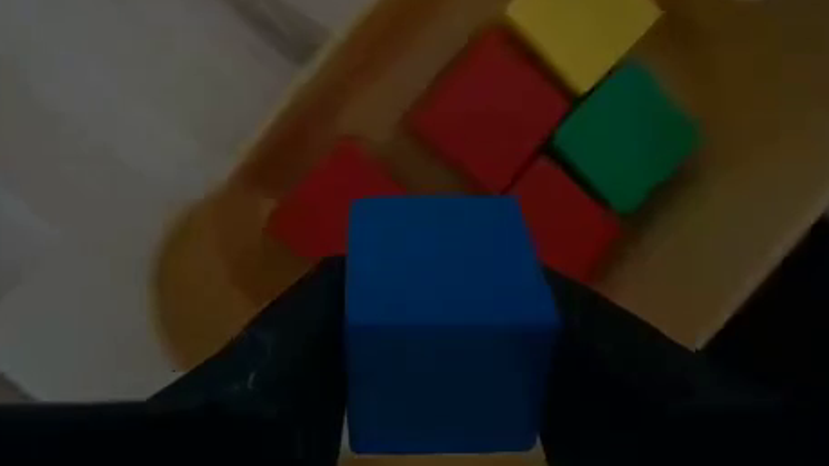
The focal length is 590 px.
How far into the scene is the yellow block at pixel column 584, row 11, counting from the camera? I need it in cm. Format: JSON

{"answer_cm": 14.7}

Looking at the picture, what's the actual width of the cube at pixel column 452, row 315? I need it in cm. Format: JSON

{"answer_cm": 3.0}

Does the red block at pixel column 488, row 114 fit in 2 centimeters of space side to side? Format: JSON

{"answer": false}

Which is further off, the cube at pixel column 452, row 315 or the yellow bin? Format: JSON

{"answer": "yellow bin"}

